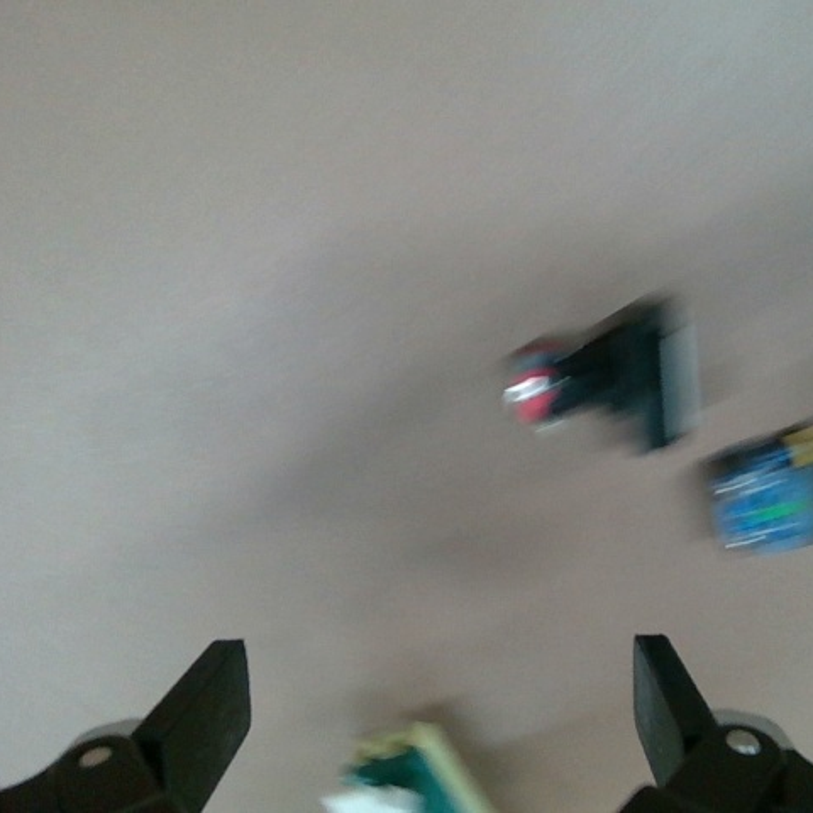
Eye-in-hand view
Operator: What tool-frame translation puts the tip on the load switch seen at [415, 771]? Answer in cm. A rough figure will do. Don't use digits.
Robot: Left by two centimetres, down by thirteen centimetres, forward by fourteen centimetres
